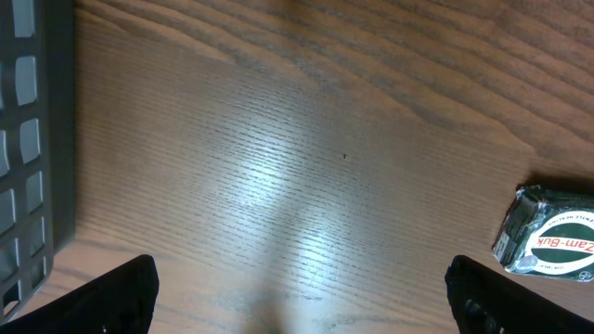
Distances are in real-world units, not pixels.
(1) Checking: how far is the point at (x=419, y=298) from the point at (x=246, y=235)?
Solution: 0.166 meters
(2) At what distance from the camera does the point at (x=246, y=235) appear?
Solution: 0.258 meters
(3) Is the point at (x=236, y=245) further away from the camera than the point at (x=126, y=17)? Answer yes or no.
Solution: yes
(4) Which is nearer to the camera, would you say: the point at (x=483, y=23) or the point at (x=362, y=252)?
Solution: the point at (x=483, y=23)
(5) How far does the point at (x=419, y=298) lie from the point of view of this shot?
Solution: 0.272 meters
